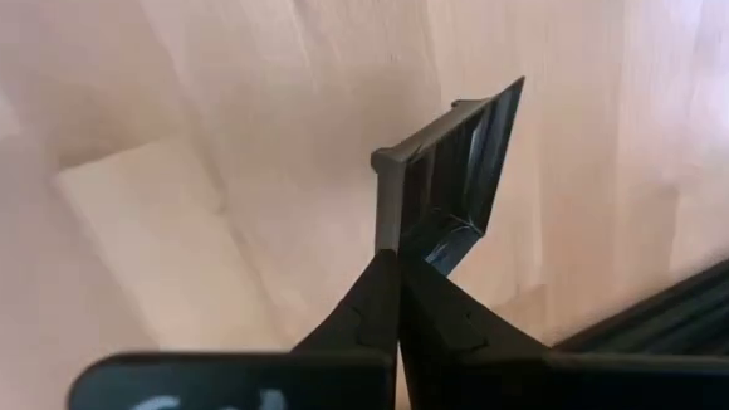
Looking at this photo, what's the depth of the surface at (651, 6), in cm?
19 cm.
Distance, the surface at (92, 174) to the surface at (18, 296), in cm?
5 cm.
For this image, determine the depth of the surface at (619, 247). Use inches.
9 in.
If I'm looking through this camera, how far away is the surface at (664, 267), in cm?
26 cm.
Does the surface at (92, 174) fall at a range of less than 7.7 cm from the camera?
No.
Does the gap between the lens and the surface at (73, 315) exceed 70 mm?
Yes.
